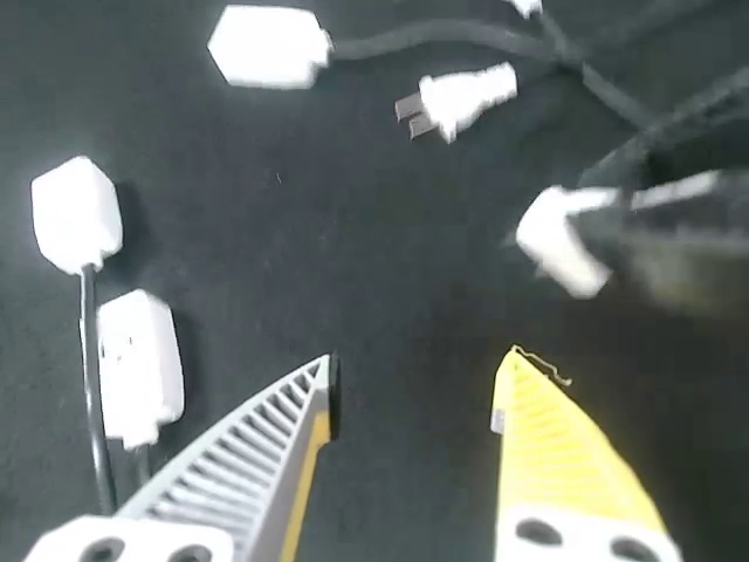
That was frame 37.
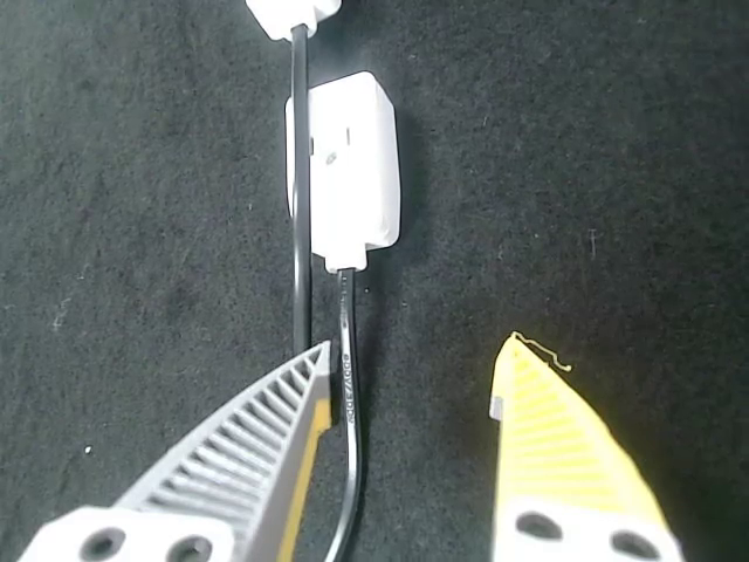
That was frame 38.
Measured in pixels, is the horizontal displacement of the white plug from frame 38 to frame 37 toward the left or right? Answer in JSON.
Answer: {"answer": "left"}
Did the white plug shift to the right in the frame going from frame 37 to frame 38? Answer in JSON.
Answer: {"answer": "yes"}
